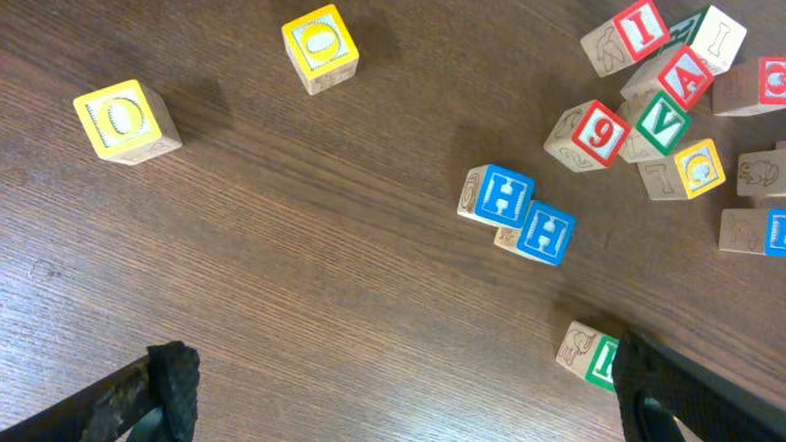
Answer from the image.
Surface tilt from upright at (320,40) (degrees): 89
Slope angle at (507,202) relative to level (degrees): 1
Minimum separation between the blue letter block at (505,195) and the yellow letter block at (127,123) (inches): 6.3
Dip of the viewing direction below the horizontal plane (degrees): 80
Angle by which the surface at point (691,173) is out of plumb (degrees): 88
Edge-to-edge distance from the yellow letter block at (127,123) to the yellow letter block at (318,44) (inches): 2.7
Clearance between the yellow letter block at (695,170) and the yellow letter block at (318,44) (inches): 7.8
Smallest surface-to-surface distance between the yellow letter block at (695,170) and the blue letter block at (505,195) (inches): 3.7
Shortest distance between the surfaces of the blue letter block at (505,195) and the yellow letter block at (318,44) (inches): 3.5
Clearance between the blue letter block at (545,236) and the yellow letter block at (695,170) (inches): 3.0
